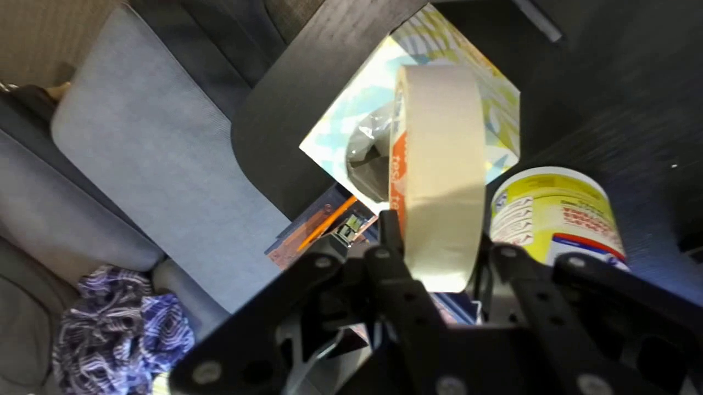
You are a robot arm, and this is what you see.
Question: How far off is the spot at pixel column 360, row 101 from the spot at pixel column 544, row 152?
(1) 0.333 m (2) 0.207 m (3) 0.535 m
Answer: (2) 0.207 m

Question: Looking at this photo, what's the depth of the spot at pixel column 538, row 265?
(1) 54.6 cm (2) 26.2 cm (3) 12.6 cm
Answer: (3) 12.6 cm

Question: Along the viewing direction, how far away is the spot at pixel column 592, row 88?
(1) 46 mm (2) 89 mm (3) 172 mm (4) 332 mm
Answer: (4) 332 mm

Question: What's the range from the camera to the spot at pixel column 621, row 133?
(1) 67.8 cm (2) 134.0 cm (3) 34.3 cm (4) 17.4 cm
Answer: (3) 34.3 cm

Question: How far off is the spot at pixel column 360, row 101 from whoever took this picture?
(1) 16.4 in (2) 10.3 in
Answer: (2) 10.3 in

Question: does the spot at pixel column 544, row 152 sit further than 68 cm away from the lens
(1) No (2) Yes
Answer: (1) No

